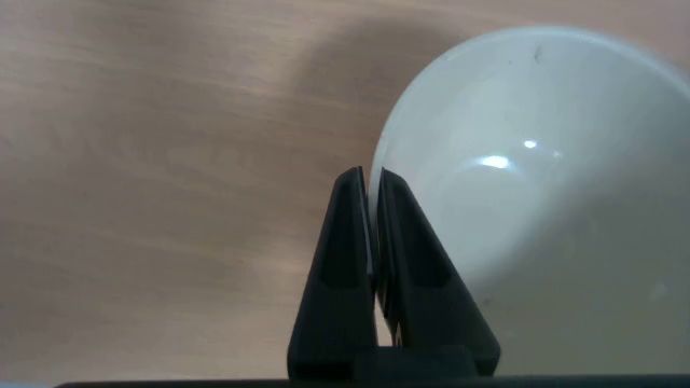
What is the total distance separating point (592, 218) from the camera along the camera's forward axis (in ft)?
0.590

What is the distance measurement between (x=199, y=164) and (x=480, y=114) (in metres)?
0.142

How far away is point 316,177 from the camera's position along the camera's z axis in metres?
0.184

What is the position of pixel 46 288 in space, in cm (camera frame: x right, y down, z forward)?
(-13.1, 4.0, 15.3)

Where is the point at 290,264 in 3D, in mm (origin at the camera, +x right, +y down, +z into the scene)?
(-26, 32, 170)

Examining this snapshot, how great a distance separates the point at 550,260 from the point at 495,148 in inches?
2.61

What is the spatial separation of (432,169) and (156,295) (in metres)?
0.145

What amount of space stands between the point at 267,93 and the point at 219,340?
128mm

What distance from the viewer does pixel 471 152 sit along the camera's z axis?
0.183 m

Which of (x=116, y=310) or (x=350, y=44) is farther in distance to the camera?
(x=350, y=44)

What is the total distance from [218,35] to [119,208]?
0.109 m

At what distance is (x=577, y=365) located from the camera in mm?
155

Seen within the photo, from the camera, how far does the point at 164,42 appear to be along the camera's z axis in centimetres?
19.3

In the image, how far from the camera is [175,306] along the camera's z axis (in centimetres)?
15.8

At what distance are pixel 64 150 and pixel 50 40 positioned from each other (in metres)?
0.065

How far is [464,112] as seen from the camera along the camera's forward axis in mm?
167

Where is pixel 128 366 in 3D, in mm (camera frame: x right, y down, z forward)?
(-93, 73, 150)

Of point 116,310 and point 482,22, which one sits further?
point 482,22

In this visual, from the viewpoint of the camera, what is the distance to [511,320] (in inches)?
6.77

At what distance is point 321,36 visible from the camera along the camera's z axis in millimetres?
209

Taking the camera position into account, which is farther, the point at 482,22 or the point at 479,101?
the point at 482,22
